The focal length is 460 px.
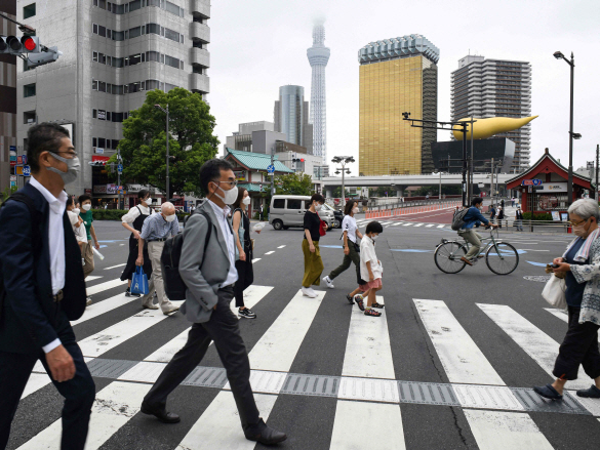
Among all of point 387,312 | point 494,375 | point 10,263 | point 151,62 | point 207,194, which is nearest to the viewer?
point 10,263

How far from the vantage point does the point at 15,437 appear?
3.13 metres

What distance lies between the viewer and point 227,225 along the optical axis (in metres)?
3.40

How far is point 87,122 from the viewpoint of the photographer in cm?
5398

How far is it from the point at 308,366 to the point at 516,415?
1.91 meters

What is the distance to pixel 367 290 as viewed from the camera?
6854 millimetres

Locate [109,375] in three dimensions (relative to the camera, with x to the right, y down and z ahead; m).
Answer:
(-1.76, 1.39, 4.26)

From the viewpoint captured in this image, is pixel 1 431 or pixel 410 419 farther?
pixel 410 419

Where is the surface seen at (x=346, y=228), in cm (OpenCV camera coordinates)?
(83, 6, 815)

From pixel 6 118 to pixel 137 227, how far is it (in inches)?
2462

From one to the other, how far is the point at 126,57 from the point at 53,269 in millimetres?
62544

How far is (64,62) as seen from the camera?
180ft

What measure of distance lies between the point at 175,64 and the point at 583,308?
60971 mm

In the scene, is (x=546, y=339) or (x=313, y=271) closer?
(x=546, y=339)

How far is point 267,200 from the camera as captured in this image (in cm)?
5349

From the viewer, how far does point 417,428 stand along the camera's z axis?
3.27 meters

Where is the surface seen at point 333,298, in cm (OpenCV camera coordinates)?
(60, 129, 798)

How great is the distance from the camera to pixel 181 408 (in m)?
3.58

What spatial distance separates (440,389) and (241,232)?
133 inches

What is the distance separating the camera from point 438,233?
26887 millimetres

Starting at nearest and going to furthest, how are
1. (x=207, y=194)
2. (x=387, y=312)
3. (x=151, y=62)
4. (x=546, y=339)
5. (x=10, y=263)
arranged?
(x=10, y=263)
(x=207, y=194)
(x=546, y=339)
(x=387, y=312)
(x=151, y=62)

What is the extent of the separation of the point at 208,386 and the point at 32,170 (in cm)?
242
